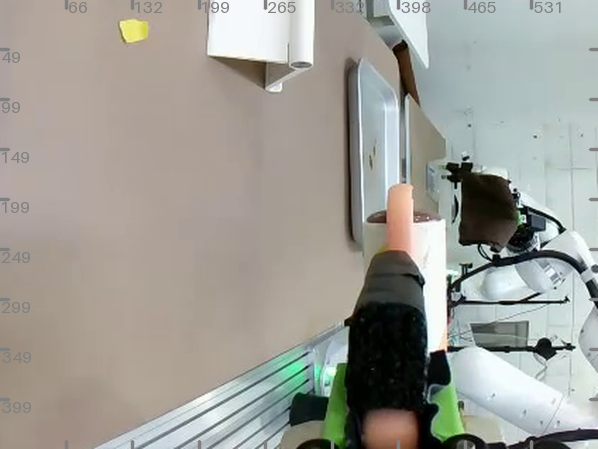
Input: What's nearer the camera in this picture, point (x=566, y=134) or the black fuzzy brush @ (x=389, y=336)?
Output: black fuzzy brush @ (x=389, y=336)
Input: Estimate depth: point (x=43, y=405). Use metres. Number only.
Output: 0.304
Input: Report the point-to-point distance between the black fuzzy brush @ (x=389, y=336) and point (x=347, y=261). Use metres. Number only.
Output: 0.778
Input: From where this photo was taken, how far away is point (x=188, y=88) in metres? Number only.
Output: 0.471
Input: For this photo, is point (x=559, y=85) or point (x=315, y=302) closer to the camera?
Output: point (x=315, y=302)
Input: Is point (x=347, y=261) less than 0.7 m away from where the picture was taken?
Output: no
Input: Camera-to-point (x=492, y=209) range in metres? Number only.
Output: 0.971
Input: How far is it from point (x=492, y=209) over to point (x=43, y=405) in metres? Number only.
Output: 0.885
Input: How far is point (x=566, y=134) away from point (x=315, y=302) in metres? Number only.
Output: 3.435
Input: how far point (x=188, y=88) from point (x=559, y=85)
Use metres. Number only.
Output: 3.757
